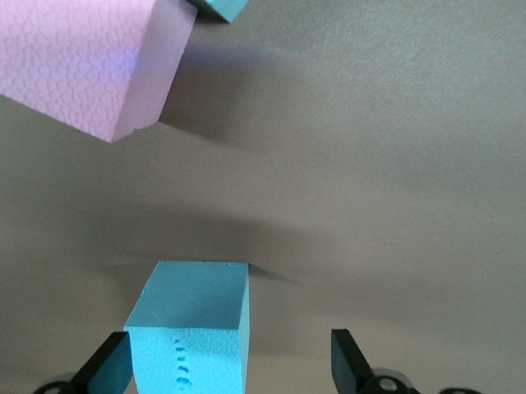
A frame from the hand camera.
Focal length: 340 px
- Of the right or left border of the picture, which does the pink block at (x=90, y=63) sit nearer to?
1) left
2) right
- 1)
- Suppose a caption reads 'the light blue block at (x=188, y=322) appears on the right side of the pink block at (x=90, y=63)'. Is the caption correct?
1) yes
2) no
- 1)
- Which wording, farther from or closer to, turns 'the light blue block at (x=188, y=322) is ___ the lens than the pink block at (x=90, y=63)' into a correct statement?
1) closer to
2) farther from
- 2)
